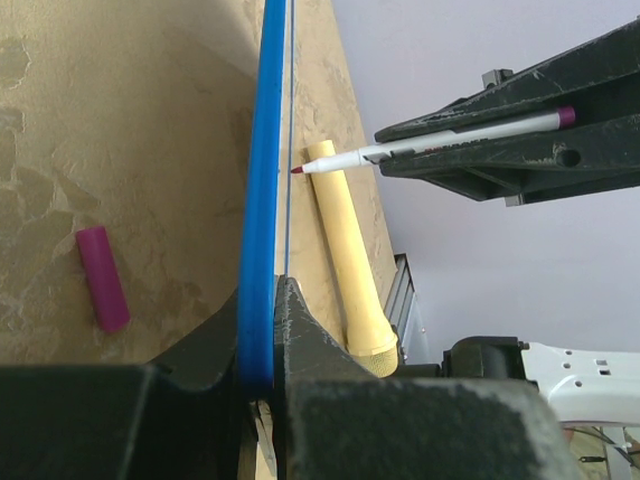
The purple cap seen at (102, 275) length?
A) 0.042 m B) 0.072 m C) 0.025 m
A
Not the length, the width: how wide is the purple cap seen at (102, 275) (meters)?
0.011 m
